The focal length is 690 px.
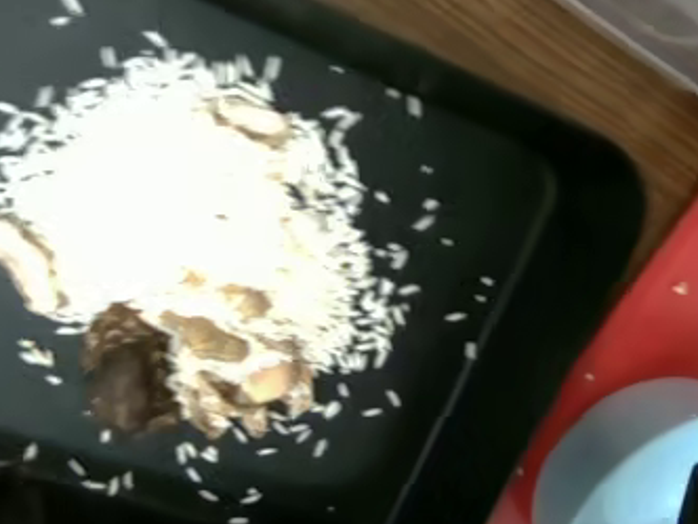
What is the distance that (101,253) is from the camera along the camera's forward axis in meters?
0.209

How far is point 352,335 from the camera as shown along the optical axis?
0.232 metres

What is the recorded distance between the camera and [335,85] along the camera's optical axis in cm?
20.7

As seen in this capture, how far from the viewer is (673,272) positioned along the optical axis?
24.3 centimetres

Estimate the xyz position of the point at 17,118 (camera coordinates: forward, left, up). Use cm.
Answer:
(19.8, 9.6, 4.1)

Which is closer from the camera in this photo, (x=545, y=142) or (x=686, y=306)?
(x=545, y=142)

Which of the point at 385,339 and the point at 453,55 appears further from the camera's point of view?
the point at 385,339

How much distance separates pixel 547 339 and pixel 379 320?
55 millimetres

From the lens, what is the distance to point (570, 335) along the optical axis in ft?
0.675

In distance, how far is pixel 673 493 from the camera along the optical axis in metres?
0.268

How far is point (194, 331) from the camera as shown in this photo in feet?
0.690

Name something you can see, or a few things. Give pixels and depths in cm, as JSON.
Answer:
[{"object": "scraps", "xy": [181, 236], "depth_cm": 20.8}]

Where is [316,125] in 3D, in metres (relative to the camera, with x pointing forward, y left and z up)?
(0.210, 0.010, 0.042)

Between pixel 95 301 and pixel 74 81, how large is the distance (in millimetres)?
66

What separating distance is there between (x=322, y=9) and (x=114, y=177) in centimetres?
7.9

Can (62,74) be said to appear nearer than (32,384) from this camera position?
Yes

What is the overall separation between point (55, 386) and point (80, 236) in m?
0.053

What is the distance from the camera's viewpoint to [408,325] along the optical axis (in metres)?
0.235
